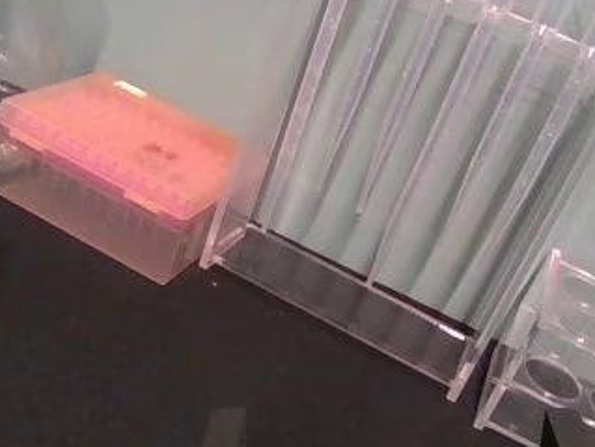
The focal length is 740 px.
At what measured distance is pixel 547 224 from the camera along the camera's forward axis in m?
0.378

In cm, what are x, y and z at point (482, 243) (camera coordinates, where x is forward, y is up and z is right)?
(40.1, -1.1, 10.3)

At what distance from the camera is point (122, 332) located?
0.341 meters

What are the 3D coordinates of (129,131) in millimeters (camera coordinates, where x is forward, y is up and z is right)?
(393, 49, -87)

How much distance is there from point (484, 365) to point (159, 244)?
0.609 ft

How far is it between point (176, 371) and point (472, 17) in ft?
0.705

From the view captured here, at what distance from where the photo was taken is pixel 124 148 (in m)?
0.380

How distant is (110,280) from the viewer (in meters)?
0.369

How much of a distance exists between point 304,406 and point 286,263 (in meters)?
0.105

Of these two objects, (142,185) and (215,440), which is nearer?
(215,440)

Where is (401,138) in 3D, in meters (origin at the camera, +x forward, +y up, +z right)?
(0.396, 0.046, 0.057)

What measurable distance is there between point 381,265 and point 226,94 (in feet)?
0.444

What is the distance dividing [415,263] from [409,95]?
0.326 feet

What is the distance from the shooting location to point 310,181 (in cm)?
43.0

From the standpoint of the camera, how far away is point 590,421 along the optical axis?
34.3 centimetres

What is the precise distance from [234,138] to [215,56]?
1.94 inches

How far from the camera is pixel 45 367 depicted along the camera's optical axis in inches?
12.24

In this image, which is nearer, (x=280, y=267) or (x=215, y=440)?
(x=215, y=440)

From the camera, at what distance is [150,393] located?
31.5cm

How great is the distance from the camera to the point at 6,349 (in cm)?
31.3
